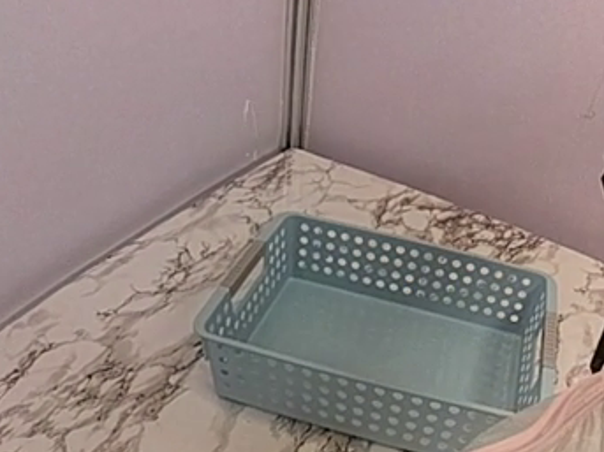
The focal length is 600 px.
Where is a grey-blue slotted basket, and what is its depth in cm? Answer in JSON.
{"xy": [383, 329], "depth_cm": 61.8}
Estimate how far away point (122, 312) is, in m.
0.602
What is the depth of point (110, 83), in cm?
60.1
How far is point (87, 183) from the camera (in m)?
0.633
